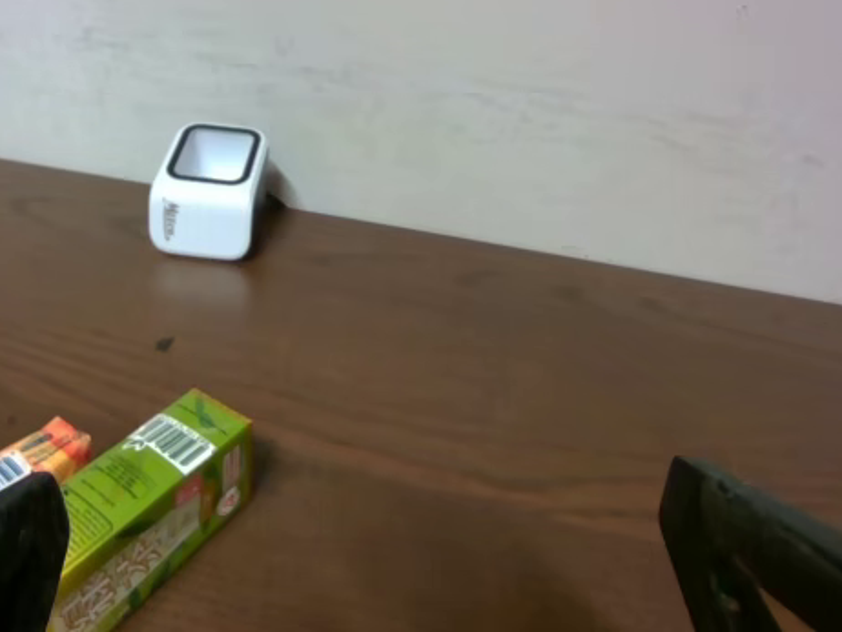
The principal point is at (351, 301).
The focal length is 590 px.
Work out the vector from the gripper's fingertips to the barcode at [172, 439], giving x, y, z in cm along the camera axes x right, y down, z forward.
-7.6, 2.4, 15.5

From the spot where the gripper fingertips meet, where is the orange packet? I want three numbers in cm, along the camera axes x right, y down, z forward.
-12.3, 2.6, 14.7

